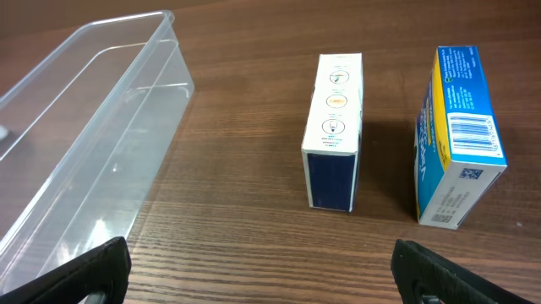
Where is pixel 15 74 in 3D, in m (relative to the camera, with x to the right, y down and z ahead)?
(-0.493, -0.149, 0.531)

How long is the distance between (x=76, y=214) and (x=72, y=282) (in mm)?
160

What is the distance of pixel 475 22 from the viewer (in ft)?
1.170

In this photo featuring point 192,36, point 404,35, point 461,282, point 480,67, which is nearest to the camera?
point 461,282

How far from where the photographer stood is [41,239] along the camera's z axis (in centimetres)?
17.4

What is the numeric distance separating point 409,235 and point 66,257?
25.0cm

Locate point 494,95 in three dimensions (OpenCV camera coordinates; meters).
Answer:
(0.228, -0.056, 0.273)

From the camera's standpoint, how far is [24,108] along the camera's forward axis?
0.891ft

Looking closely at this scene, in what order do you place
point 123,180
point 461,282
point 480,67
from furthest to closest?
point 123,180 → point 480,67 → point 461,282

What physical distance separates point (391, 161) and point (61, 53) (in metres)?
0.371

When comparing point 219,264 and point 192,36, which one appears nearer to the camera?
point 219,264

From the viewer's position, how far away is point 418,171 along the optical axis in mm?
220

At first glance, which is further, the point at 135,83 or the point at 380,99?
the point at 380,99

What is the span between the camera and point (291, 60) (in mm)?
380

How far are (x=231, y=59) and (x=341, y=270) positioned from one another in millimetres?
328

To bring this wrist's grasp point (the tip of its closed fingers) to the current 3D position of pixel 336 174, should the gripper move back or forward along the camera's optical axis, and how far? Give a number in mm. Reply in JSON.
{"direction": "forward", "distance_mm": 90}

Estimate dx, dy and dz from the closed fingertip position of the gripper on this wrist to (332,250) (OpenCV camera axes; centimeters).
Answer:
(5.0, 4.1, 11.4)

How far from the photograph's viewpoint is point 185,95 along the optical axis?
0.352 m

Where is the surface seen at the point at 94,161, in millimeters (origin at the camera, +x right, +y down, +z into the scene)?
(-134, 8, 209)

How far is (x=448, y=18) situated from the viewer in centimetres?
37.4

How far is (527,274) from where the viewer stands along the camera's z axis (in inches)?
6.93

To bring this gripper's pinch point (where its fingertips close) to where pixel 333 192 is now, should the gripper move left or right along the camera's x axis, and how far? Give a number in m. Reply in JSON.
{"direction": "right", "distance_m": 0.049}

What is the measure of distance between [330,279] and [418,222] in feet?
0.267

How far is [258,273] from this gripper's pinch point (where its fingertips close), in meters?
0.128

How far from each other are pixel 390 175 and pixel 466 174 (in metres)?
0.089

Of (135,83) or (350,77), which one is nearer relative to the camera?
(350,77)

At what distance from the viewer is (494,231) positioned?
19.5 centimetres
